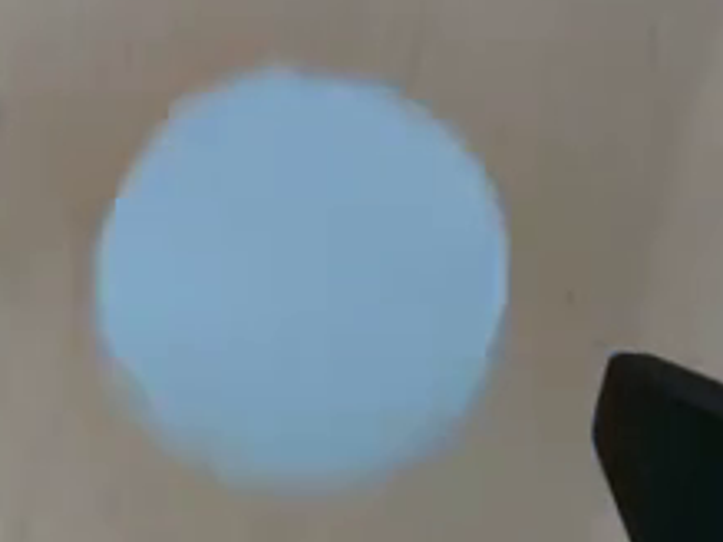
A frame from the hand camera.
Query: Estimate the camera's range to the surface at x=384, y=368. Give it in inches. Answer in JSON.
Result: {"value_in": 4.7}
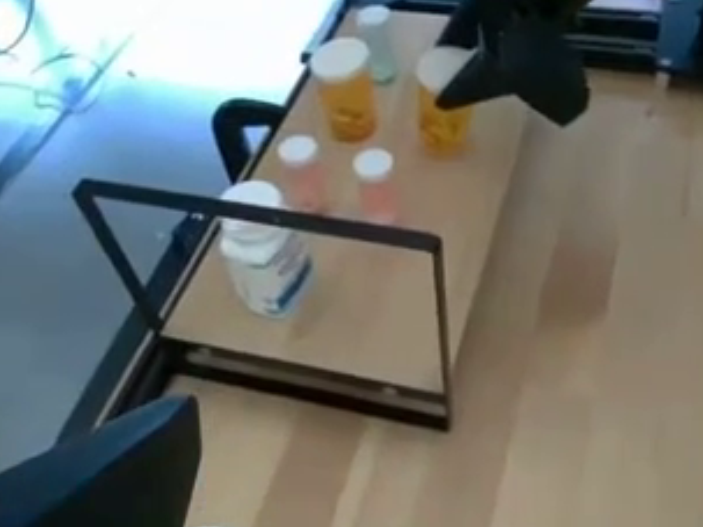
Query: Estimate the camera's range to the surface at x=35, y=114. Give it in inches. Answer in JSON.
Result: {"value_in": 86.5}
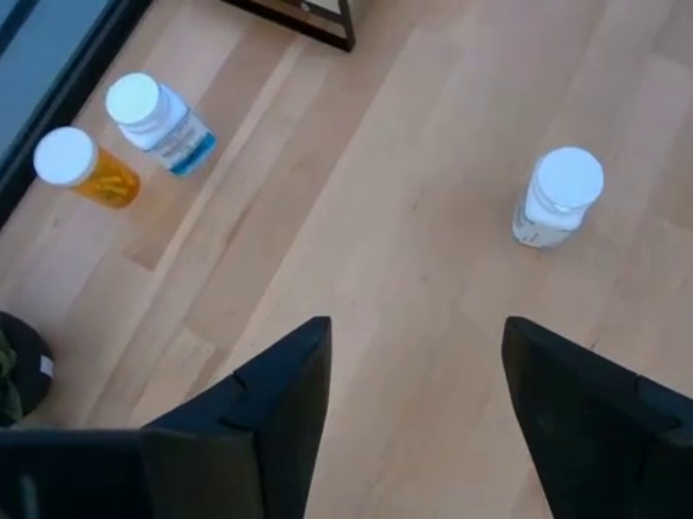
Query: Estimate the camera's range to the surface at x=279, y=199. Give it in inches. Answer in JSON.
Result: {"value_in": 15.4}
